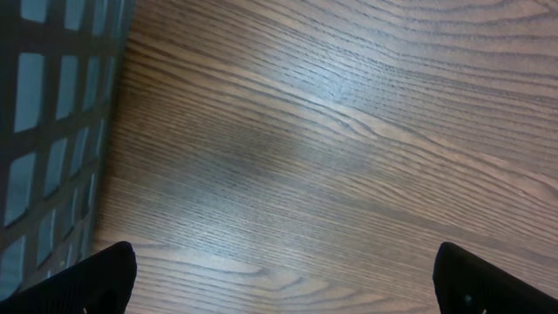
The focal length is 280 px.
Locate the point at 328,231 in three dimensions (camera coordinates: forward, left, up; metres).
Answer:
(0.261, -0.044, -0.068)

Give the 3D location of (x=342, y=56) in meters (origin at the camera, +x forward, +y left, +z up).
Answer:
(0.218, -0.047, 0.078)

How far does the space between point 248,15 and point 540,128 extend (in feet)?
0.89

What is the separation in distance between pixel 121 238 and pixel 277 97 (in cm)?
18.2

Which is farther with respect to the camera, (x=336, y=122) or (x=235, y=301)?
(x=235, y=301)

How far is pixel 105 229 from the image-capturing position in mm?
242

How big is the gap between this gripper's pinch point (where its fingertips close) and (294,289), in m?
0.20

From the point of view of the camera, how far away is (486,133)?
24.6 cm

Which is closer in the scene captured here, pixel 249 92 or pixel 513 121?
pixel 249 92

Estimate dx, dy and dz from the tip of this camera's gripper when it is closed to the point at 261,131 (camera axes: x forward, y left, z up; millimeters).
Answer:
(134, 15, 55)

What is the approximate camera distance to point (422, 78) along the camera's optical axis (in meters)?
0.23

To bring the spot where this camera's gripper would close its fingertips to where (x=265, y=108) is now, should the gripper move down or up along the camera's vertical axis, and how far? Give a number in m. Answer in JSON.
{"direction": "up", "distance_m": 0.073}

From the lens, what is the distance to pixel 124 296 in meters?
0.09

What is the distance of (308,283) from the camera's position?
0.904 feet

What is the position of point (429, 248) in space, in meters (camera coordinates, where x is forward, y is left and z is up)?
(0.276, -0.146, -0.089)

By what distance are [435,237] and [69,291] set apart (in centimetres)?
29.1

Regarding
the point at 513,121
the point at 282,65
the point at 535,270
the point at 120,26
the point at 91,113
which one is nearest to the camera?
the point at 91,113

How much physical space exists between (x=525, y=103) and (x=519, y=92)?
0.041ft

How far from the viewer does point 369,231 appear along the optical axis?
265mm

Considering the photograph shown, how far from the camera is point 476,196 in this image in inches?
10.39

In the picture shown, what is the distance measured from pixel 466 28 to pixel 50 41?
264 millimetres

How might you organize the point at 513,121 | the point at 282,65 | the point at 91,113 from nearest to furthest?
the point at 91,113 → the point at 282,65 → the point at 513,121

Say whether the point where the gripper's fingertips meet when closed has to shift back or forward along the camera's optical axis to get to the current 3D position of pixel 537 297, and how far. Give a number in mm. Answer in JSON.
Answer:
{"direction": "back", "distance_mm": 33}

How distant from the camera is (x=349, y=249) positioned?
0.27 m

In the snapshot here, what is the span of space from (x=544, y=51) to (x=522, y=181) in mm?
116

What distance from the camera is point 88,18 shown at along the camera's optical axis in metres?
0.13

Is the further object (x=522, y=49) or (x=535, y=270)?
(x=535, y=270)
